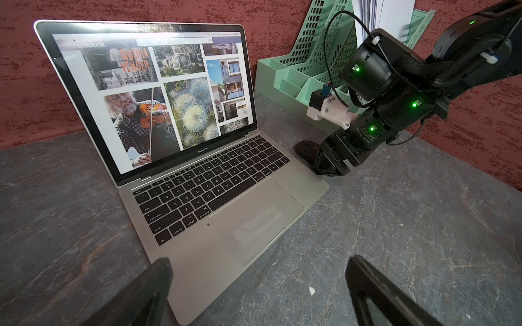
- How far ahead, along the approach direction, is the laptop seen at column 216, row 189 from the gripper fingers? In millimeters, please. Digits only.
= 201
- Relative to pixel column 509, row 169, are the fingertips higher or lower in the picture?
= lower
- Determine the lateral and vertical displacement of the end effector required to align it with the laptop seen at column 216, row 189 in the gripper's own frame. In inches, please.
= left: 2.9; down: 3.8
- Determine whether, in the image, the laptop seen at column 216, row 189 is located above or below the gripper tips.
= above
